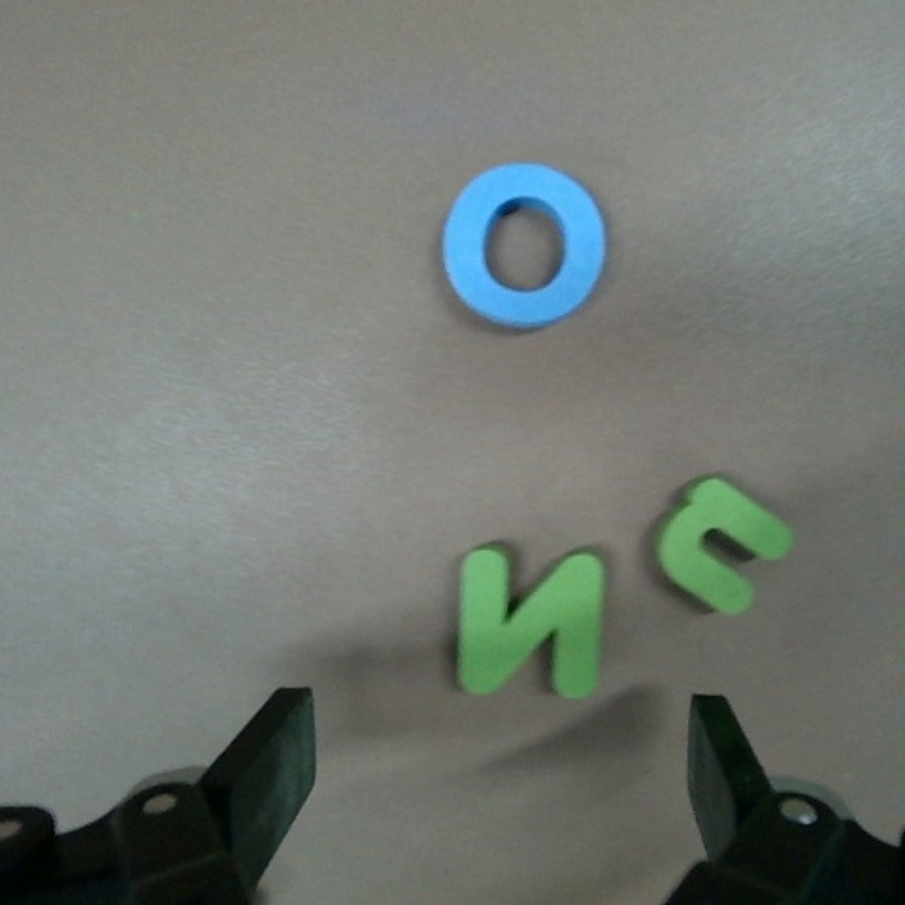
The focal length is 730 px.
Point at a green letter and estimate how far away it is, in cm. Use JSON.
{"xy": [496, 640], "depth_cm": 15.7}
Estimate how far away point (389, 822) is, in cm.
16.8
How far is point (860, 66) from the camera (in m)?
0.15
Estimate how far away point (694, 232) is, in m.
0.16
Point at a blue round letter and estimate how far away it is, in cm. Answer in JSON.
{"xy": [510, 187], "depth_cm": 14.7}
